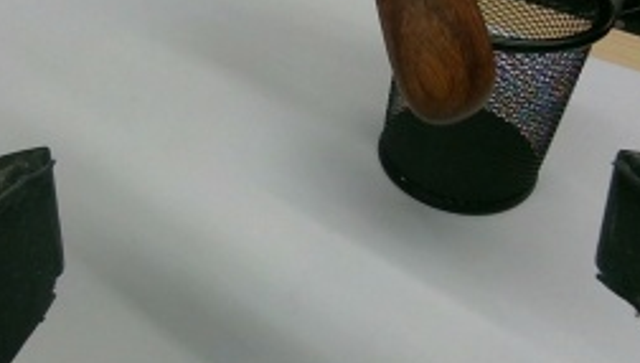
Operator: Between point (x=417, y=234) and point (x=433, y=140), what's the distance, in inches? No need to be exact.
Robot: 2 inches
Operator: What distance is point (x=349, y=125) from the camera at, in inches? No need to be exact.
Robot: 13 inches
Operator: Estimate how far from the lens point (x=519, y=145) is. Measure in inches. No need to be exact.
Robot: 10 inches
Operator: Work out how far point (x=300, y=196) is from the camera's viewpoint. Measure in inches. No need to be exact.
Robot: 11 inches
